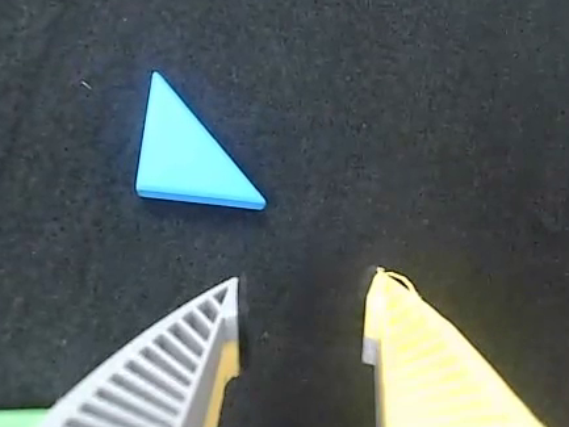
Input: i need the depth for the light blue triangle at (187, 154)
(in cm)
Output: 15.7 centimeters.
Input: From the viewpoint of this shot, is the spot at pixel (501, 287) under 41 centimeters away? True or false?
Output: True.
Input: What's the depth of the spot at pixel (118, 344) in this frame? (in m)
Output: 0.153 meters.
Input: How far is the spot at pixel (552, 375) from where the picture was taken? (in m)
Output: 0.167 meters.
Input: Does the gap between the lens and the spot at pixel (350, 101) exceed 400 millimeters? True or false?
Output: False.
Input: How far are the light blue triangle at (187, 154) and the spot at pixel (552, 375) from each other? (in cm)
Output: 11.7 centimeters.
